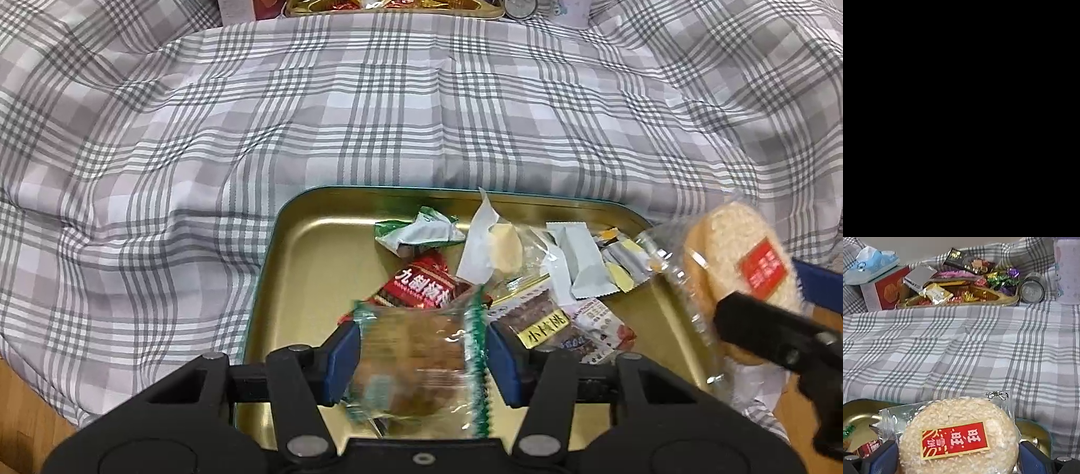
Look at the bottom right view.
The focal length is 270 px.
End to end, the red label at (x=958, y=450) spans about 1.3 inches.
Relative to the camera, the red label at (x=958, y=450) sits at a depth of 5.2 inches.
